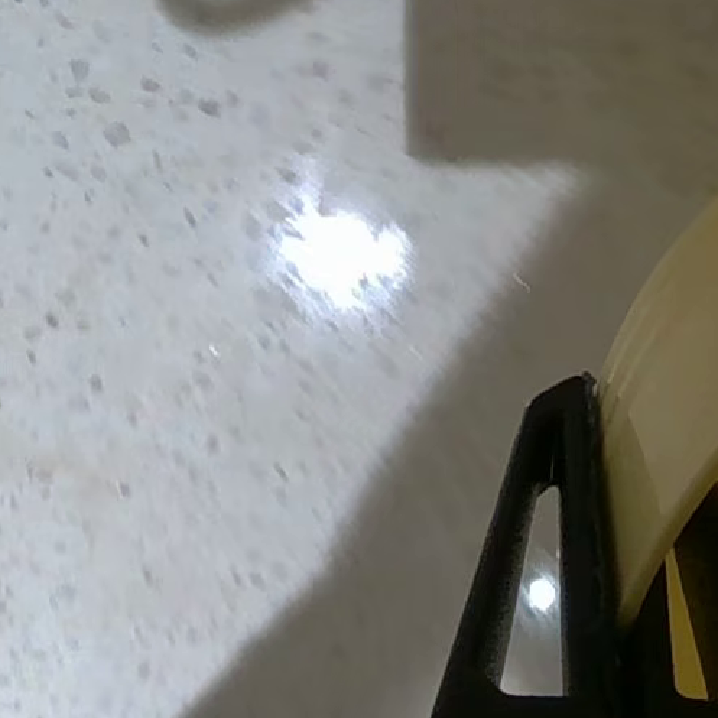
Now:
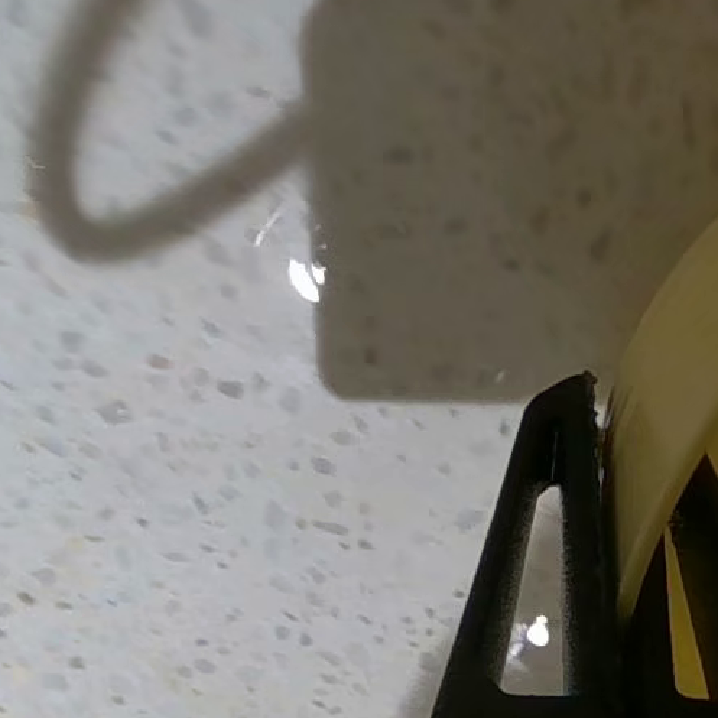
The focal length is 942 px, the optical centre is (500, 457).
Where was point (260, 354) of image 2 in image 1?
[231, 78]
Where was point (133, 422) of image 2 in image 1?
[132, 146]
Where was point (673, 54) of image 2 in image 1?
out of view
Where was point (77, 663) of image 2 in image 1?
[96, 384]
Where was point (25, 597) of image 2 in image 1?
[51, 320]
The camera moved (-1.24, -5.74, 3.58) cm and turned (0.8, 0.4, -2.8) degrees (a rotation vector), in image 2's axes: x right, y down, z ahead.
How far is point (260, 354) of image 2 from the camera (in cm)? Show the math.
Match in image 1: (231, 78)
Lens distortion: small
With the camera's turn undone = (231, 78) rotated by (-0.8, -0.4, 2.8) degrees = (244, 80)
Disparity in y = 80 - 354 = -274 px
Pixels from centre = 80 - 457 = -377 px
Depth = (focal length · move down - pixels from centre · move ahead) / disparity = (942 · (-5.74) - (-377) · 3.58) / (-274) = (-5407.08 - (-1349.66)) / (-274) = -4057.42 / (-274) = 14.8 cm
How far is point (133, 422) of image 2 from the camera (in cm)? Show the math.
Match in image 1: (132, 146)
Lens distortion: small
With the camera's turn undone = (132, 146) rotated by (-0.8, -0.4, 2.8) degrees = (141, 142)
Disparity in y = 142 - 422 = -280 px
Pixels from centre = 142 - 457 = -315 px
Depth = (focal length · move down - pixels from centre · move ahead) / disparity = (942 · (-5.74) - (-315) · 3.58) / (-280) = (-5407.08 - (-1127.7)) / (-280) = -4279.38 / (-280) = 15.3 cm
